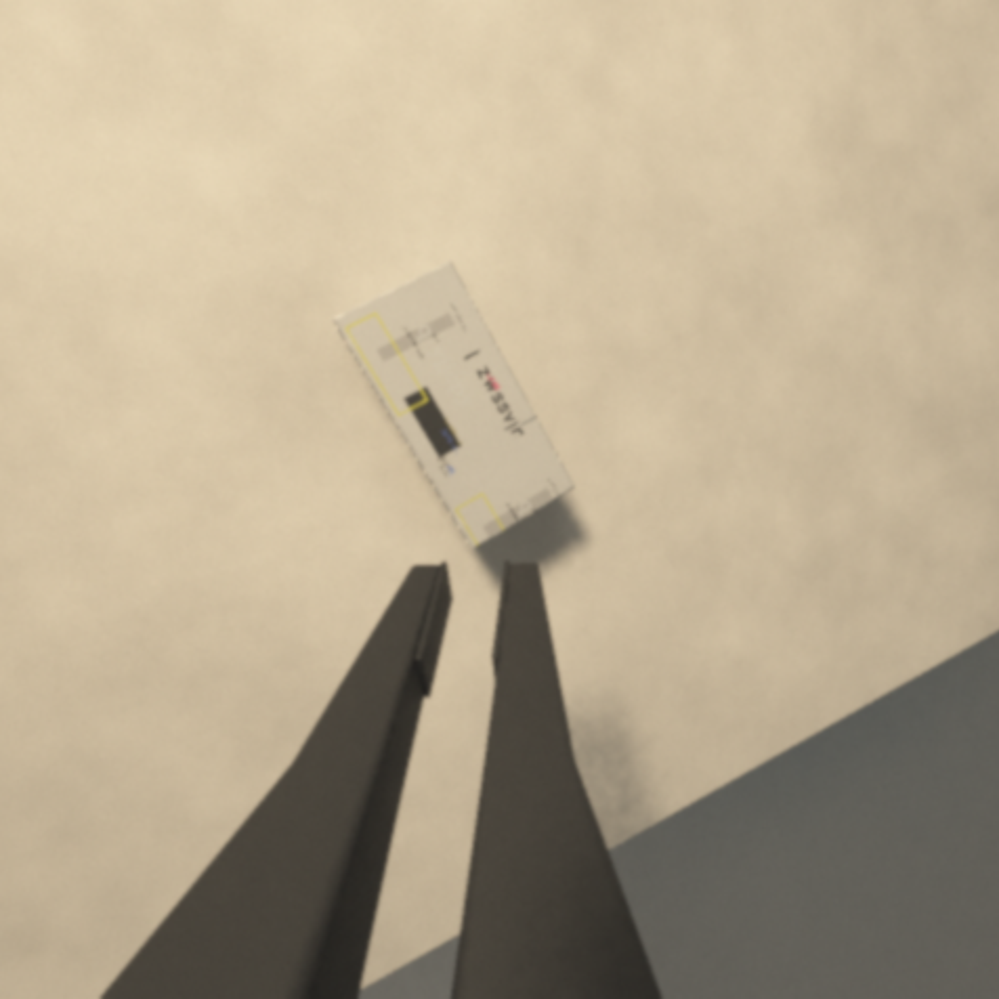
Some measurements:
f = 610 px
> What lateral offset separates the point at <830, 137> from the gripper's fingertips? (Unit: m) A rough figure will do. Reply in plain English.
Laterally, the point at <830, 137> lies away from the gripper tips by 0.14 m right.
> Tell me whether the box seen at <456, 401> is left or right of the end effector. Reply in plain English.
Horizontally, the box seen at <456, 401> is offset from the gripper to the left.
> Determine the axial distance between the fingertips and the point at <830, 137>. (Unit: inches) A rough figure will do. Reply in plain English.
In the pointing direction, the distance still to close between the jaws and the point at <830, 137> is 9 in.
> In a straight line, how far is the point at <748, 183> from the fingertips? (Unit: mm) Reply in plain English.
Measured from the fingertips, the point at <748, 183> is 228 mm away.
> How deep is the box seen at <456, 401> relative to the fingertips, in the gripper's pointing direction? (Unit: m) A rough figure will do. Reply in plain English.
Along the tool axis, the box seen at <456, 401> sits beyond the tool tip by 0.08 m.
